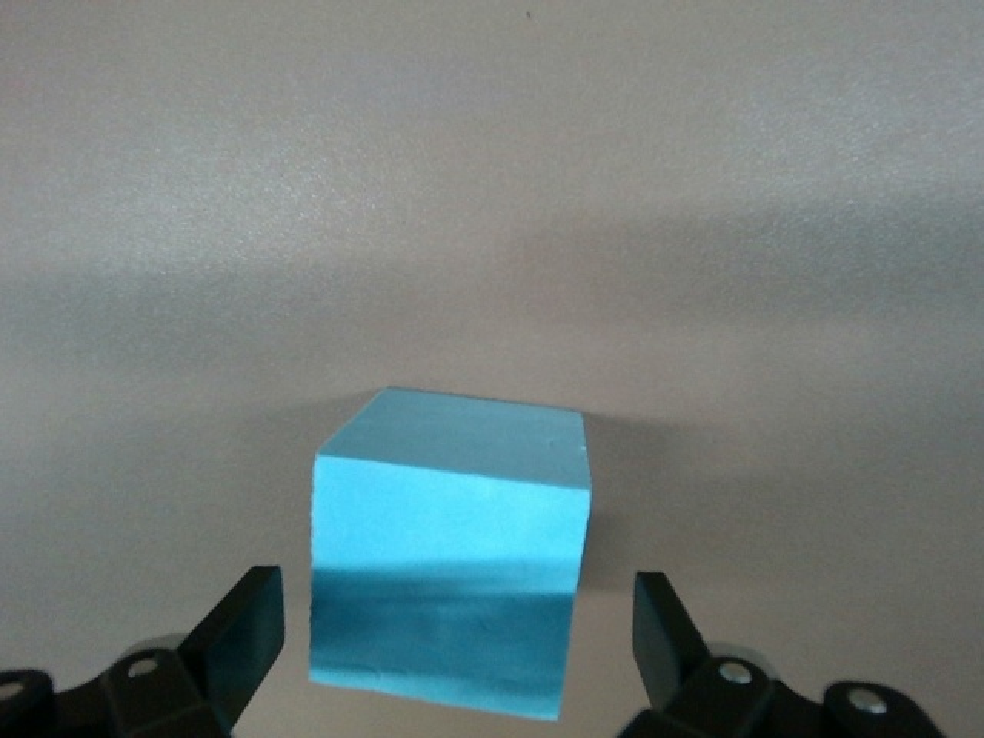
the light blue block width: 59 mm
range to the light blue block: 128 mm
